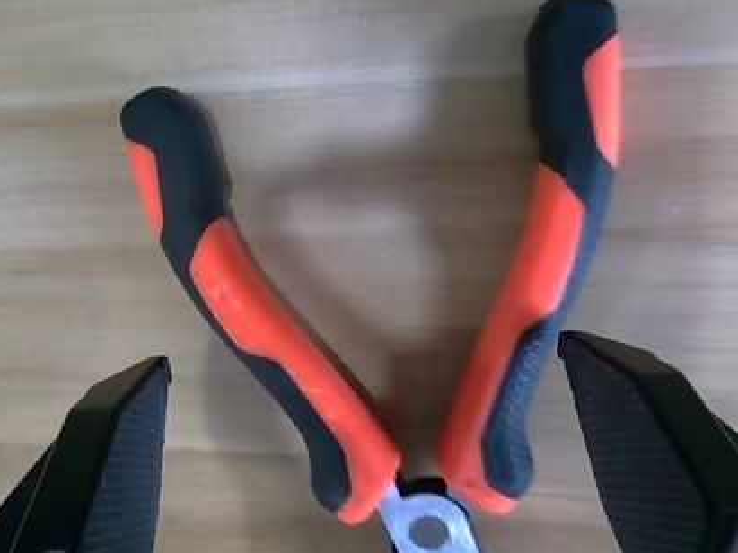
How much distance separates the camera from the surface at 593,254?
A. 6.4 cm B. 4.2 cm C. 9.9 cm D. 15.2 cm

D

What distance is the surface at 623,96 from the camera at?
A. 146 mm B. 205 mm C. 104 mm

A

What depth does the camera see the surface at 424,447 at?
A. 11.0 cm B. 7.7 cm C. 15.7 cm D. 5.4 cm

C

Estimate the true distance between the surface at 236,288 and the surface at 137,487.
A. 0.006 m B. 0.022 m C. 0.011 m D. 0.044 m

D

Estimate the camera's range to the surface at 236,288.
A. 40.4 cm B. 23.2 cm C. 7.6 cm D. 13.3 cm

D

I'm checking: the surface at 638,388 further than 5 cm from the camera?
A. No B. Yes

B

